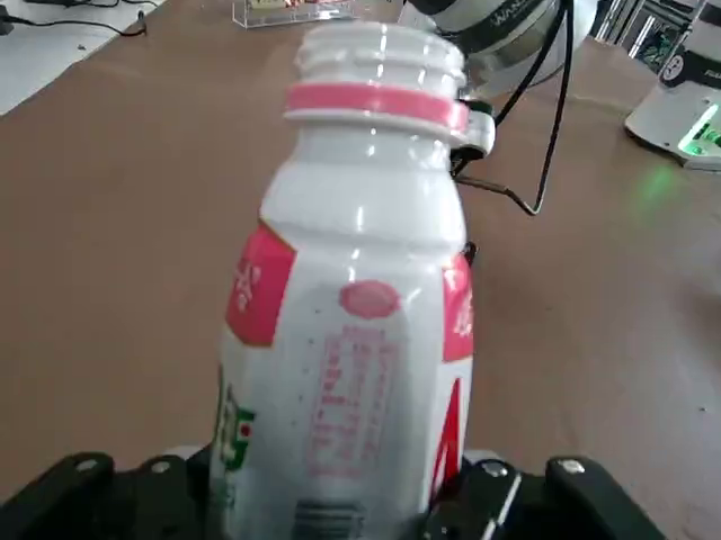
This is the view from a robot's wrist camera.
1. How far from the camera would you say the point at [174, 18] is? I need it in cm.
Roughly 87.4 cm.
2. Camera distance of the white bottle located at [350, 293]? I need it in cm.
Roughly 8.5 cm from the viewpoint.
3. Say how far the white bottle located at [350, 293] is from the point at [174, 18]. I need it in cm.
102.0 cm or so.
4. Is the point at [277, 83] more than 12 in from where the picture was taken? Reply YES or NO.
YES
